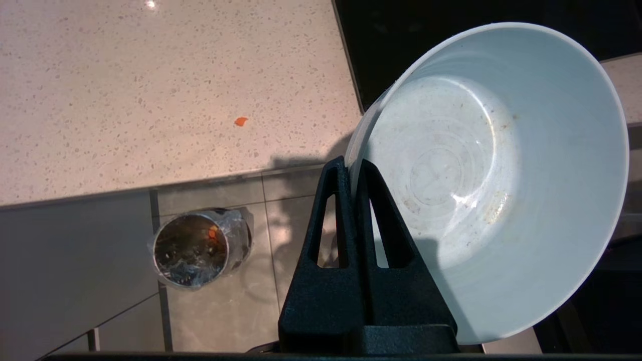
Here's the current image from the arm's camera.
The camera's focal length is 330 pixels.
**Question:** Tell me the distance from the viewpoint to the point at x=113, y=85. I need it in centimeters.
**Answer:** 33.1 centimeters.

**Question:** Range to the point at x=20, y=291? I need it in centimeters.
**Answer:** 52.7 centimeters.

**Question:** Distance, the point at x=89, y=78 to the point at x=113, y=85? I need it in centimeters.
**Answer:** 2.5 centimeters.

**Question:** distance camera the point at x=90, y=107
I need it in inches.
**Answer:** 12.9 inches.

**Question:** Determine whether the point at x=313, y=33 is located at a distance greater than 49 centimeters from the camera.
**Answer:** No.

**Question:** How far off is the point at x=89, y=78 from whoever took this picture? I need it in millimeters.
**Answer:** 330 millimeters.

